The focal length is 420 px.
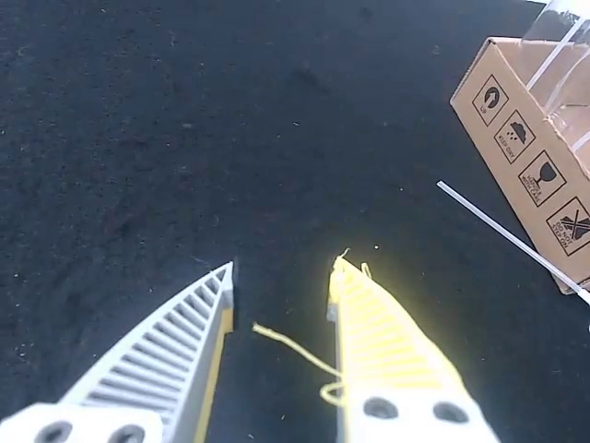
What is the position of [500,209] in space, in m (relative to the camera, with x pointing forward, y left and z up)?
(0.256, -0.132, 0.004)

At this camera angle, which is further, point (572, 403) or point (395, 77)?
point (395, 77)

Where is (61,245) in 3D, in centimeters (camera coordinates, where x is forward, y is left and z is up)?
(19.7, 10.4, -1.4)

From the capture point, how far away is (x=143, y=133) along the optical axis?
0.814ft

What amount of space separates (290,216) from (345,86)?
0.430 ft

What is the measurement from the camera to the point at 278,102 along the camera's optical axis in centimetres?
28.5

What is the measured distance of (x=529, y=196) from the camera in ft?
0.797

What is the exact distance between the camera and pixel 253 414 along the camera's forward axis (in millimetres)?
167

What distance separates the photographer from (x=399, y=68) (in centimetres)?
33.3

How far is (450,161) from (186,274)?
0.607ft

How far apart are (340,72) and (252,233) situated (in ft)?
0.545

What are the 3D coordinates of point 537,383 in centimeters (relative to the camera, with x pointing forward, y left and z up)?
(19.4, -11.8, -7.7)

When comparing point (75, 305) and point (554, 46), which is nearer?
point (75, 305)

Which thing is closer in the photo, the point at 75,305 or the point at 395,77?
the point at 75,305

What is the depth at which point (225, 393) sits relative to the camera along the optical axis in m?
0.170

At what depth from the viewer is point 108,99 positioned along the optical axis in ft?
0.855

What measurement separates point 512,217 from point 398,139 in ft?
0.277

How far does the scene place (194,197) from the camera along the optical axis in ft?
0.741

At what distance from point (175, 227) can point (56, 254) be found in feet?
0.179

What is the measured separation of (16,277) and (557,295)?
0.266 metres

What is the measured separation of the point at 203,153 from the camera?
0.808 feet
